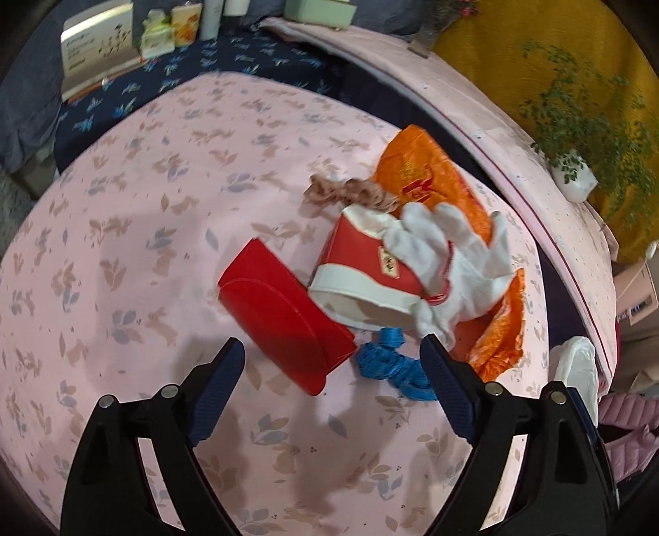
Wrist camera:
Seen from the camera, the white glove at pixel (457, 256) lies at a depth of 6.8 inches.
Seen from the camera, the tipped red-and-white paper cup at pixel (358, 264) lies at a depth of 6.5 inches.
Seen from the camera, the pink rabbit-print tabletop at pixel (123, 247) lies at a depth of 6.1 inches.
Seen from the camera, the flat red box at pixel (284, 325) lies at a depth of 5.5 inches.
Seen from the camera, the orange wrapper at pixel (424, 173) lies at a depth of 7.4 inches.
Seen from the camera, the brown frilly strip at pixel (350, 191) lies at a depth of 7.2 inches.
